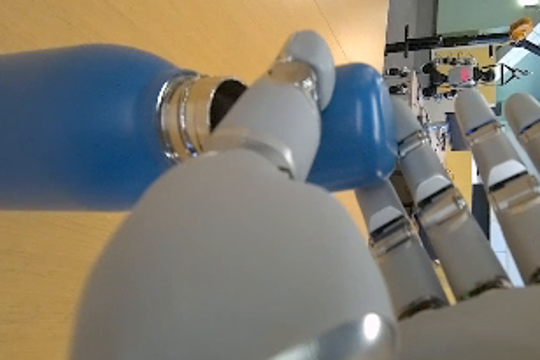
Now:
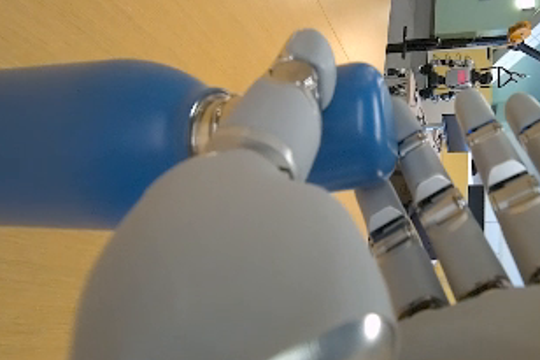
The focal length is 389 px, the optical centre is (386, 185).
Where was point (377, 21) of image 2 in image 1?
[376, 22]
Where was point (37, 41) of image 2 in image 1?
[28, 36]
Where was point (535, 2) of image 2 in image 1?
out of view
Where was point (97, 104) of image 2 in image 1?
[69, 83]
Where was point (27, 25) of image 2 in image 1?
[18, 21]
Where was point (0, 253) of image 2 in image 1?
out of view
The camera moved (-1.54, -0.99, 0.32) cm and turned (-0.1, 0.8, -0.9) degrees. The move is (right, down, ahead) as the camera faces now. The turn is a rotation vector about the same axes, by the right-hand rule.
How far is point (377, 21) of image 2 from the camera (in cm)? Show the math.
Same point in image 1: (376, 22)
Lens distortion: small, but non-square pixels can throw off triangulation
Depth by eye ≈ 116.9 cm
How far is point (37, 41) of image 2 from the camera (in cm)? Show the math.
Same point in image 1: (28, 36)
Lens distortion: small, but non-square pixels can throw off triangulation
Depth by eye ≈ 28.0 cm
